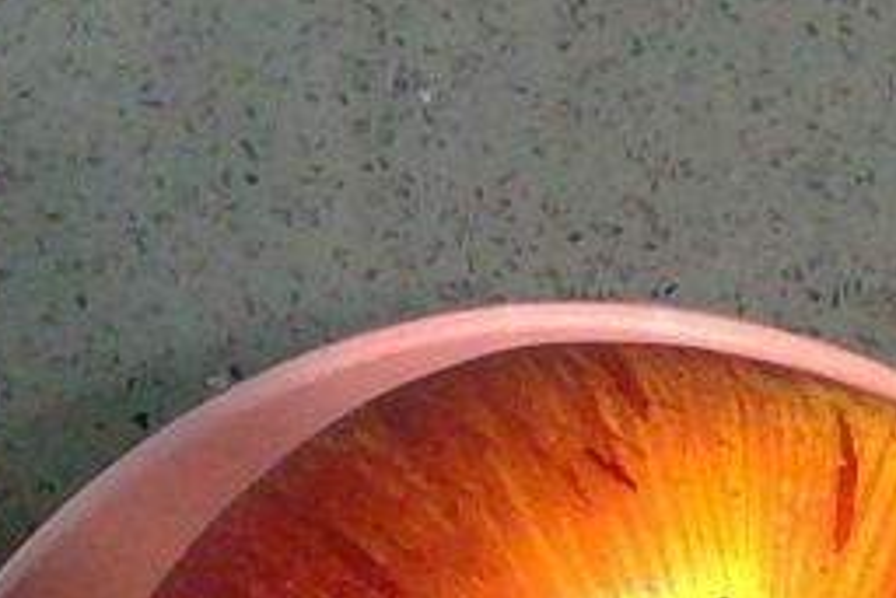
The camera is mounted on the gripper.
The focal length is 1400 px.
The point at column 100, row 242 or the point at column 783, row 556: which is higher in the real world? The point at column 783, row 556.
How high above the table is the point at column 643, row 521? 0.11 metres.
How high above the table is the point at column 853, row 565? 0.11 metres.
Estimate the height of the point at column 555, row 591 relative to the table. 0.11 metres.
